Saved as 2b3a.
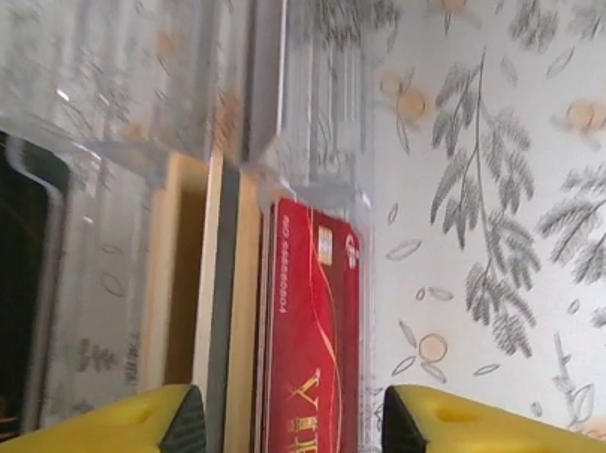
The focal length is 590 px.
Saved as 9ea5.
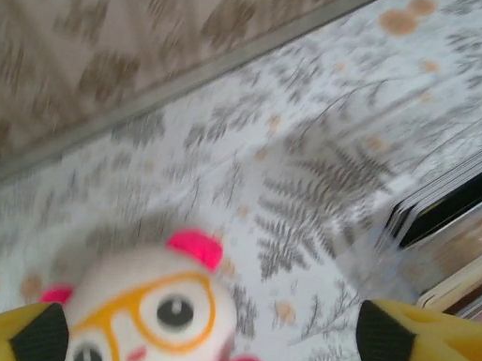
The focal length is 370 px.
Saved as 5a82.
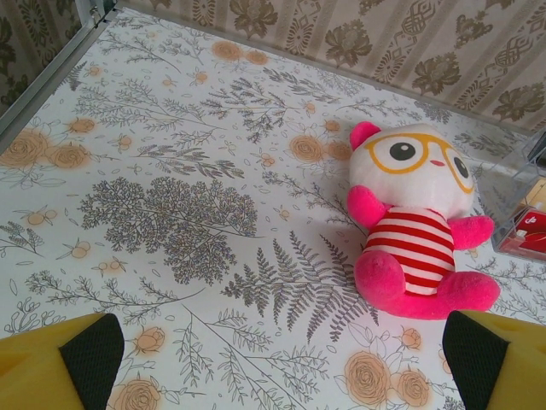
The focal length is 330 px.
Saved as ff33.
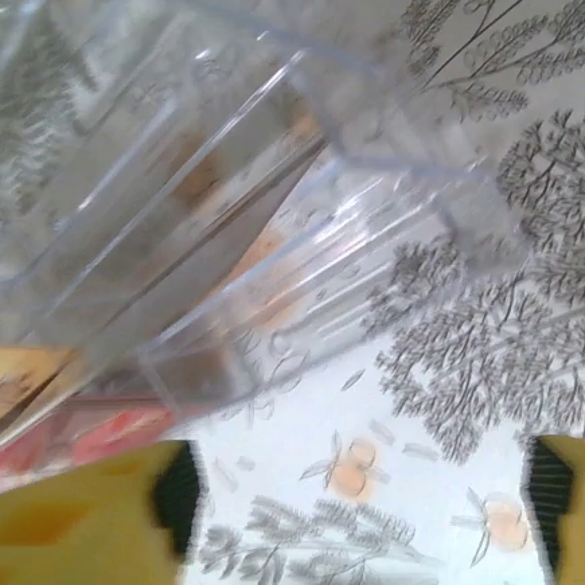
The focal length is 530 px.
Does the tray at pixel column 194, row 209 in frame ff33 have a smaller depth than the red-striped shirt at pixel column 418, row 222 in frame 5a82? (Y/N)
Y
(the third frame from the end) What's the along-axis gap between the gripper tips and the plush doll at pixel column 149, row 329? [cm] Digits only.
8
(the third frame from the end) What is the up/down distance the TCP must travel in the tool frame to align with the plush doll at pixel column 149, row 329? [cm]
down by 10
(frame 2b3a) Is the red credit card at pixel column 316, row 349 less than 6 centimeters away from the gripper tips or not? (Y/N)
N
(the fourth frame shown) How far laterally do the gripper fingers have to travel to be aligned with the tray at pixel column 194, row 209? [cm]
left by 5
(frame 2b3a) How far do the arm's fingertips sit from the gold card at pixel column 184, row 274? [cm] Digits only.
6
